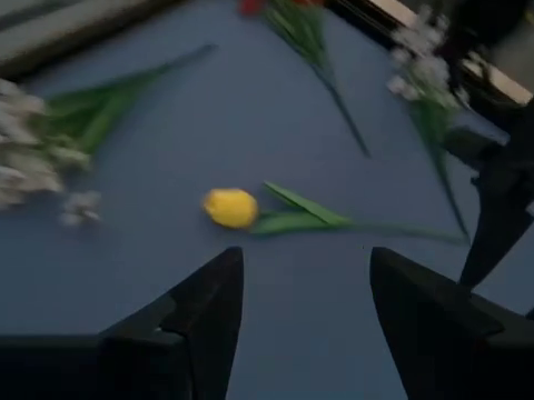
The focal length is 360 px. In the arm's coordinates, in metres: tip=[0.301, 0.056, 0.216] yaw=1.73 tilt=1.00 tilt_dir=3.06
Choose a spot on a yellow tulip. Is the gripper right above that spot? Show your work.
Yellow tulip: pixel (230, 208)
Where the gripper would land: (194, 378)
Error right in the picture ≈ 0.010 m
Error up in the picture ≈ 0.135 m
Picture right, in the arm's axes = (cos(yaw), sin(yaw)) = (cos(1.73), sin(1.73)) = (-0.159, 0.987)
Picture up, in the arm's axes = (-sin(yaw), cos(yaw)) = (-0.987, -0.159)
Move = error right * picture right + error up * picture up = 0.010 * (-0.159, 0.987) + 0.135 * (-0.987, -0.159) = (-0.135, -0.012) m
Goal = tip + move = (0.301, 0.056) + (-0.135, -0.012) = (0.166, 0.044) m
Length of the move = sqrt((-0.135)^2 + (-0.012)^2) = 0.136 m
Lined up (within 0.02 m)? 0.136 >= 0.02, so no
